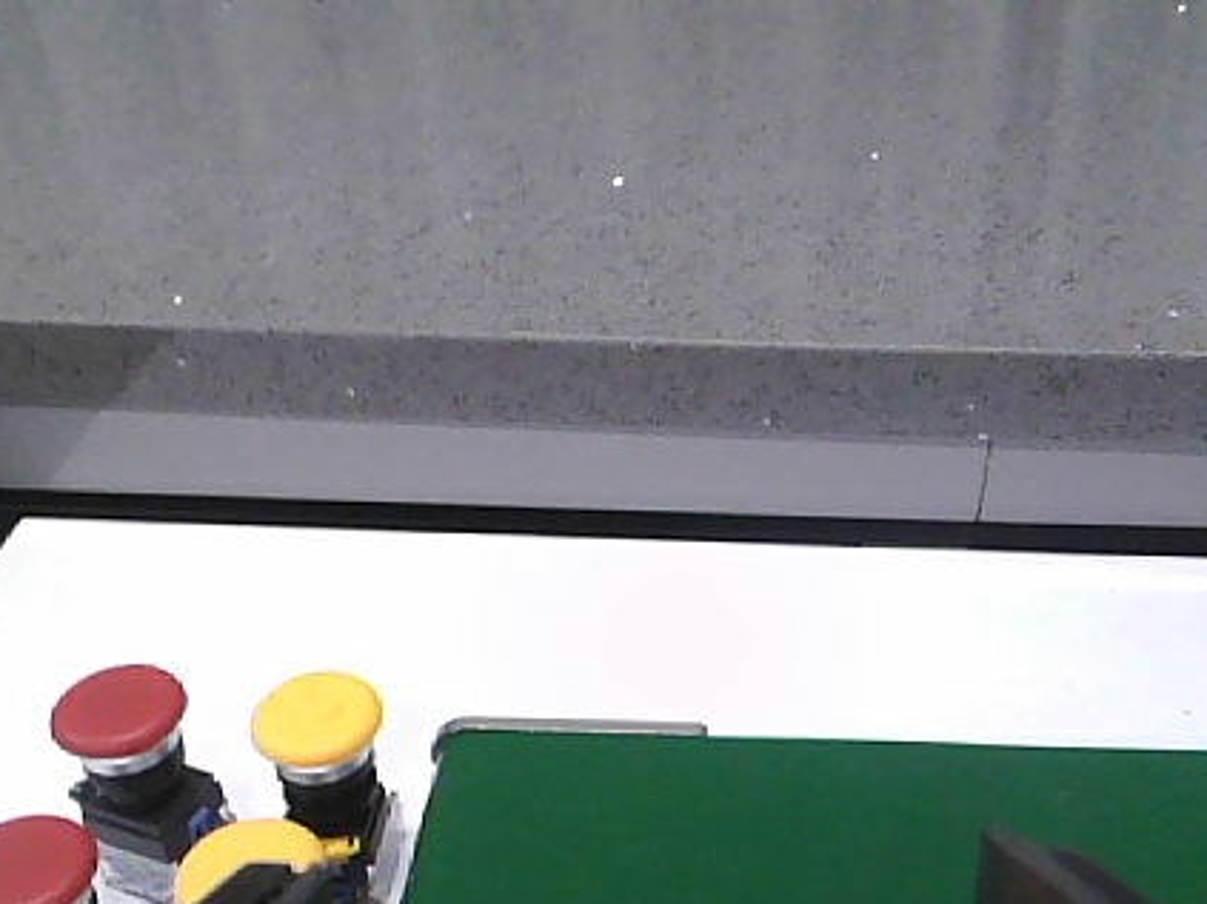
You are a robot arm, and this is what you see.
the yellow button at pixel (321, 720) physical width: 0.04 meters
